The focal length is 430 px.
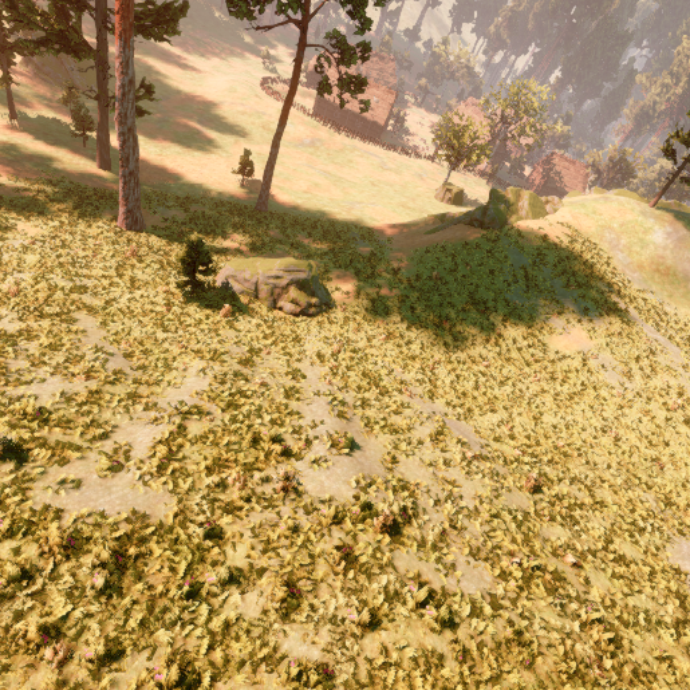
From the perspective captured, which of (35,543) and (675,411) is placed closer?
(35,543)

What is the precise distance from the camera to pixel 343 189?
48.7 meters

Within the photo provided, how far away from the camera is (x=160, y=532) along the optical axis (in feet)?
32.0

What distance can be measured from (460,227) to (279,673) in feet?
105

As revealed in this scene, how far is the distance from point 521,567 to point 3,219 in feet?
101

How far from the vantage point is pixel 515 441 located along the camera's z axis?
60.0 ft

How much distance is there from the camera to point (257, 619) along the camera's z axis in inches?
335

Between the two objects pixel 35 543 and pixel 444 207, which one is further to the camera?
pixel 444 207

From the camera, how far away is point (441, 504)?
41.9 feet

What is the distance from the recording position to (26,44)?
25.9 meters

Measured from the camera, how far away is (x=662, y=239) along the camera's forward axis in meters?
34.0

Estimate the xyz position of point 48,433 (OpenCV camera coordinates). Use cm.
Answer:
(-773, 229, 1202)

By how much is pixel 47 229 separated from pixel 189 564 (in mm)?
24579

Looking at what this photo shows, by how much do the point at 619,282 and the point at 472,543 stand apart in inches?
1086

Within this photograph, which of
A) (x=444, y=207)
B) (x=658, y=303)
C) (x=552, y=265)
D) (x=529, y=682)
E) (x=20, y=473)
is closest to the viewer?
(x=529, y=682)

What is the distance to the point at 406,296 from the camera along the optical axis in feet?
90.4

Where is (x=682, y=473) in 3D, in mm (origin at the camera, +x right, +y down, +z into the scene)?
(14493, 5487, 17536)

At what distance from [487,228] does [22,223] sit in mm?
30119

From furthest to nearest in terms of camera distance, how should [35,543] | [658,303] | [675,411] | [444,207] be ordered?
1. [444,207]
2. [658,303]
3. [675,411]
4. [35,543]

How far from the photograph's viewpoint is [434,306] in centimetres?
2699

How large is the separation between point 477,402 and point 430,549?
10.7 meters

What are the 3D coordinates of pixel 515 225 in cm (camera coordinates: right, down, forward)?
(1324, -927, 3191)

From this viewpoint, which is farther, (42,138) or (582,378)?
(42,138)
